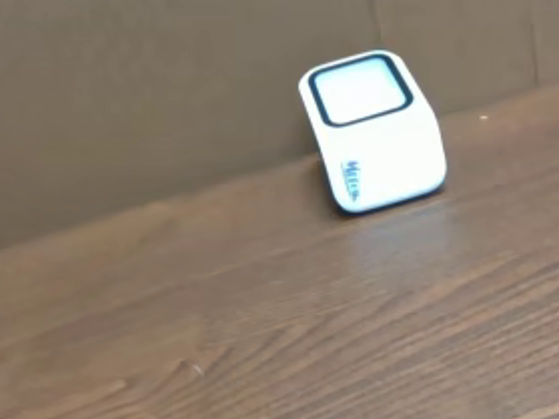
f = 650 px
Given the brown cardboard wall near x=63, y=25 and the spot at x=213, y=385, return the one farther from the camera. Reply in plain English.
As for the brown cardboard wall near x=63, y=25 and the spot at x=213, y=385, the farther away is the brown cardboard wall near x=63, y=25.

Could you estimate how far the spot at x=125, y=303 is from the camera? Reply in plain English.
The spot at x=125, y=303 appears at a camera distance of 48.3 cm.

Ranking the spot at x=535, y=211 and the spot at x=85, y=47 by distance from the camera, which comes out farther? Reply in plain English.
Depth comparison of the spot at x=535, y=211 and the spot at x=85, y=47: the farther is the spot at x=85, y=47.

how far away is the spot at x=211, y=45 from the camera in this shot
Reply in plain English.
The spot at x=211, y=45 is at a depth of 58.9 cm.

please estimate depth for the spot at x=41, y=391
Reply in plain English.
The distance from the camera to the spot at x=41, y=391 comes out to 41.7 cm.

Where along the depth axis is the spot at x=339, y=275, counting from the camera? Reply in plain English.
The spot at x=339, y=275 appears at a camera distance of 44.0 cm.

